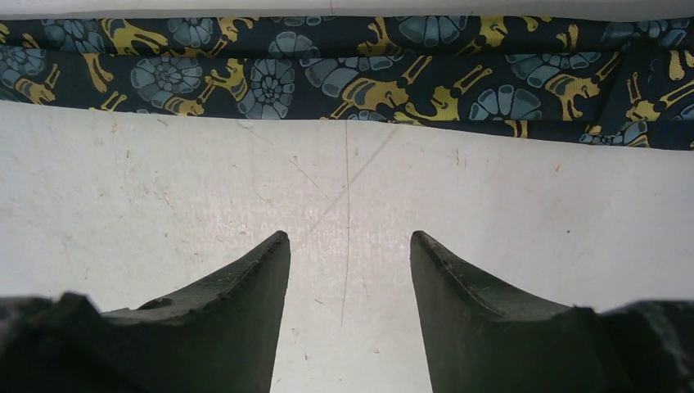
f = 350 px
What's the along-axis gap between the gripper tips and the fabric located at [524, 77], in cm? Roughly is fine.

Roughly 8 cm.

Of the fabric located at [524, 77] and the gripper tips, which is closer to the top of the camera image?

The fabric located at [524, 77].

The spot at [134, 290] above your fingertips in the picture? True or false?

False.

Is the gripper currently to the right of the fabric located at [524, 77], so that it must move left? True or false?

False.

